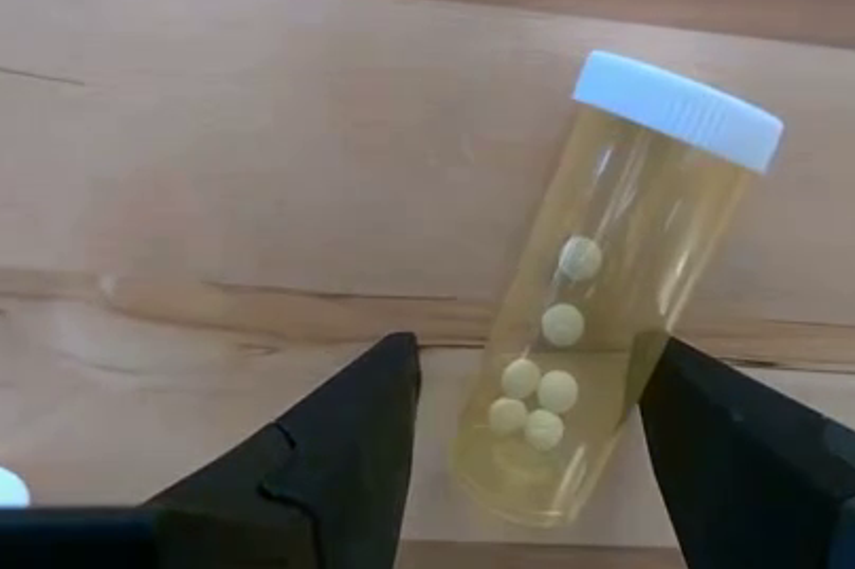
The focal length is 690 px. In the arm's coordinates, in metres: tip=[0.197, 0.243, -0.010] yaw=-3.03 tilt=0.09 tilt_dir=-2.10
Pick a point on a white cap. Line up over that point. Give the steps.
White cap: at (680, 108)
Spot straight below the gripper: (537, 361)
Error right in the picture: about 0.019 m
Error up in the picture: about 0.040 m
Picture right, in the arm's axes = (cos(yaw), sin(yaw)) = (cos(-3.03), sin(-3.03)) = (-0.994, -0.111)
Picture up, in the arm's axes = (-sin(yaw), cos(yaw)) = (0.111, -0.994)
Move = error right * picture right + error up * picture up = 0.019 * (-0.994, -0.111) + 0.040 * (0.111, -0.994) = (-0.014, -0.042) m
New position = tip + move = (0.197, 0.243) + (-0.014, -0.042) = (0.183, 0.201) m
Distance to move = sqrt((-0.014)^2 + (-0.042)^2) = 0.044 m
Lined up already (within 0.02 m)? 0.044 >= 0.02, so no
